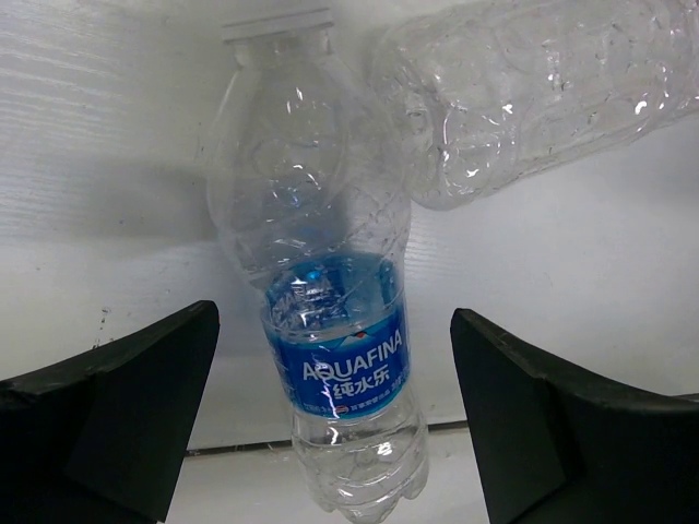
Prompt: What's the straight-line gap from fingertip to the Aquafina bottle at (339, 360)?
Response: 0.016 meters.

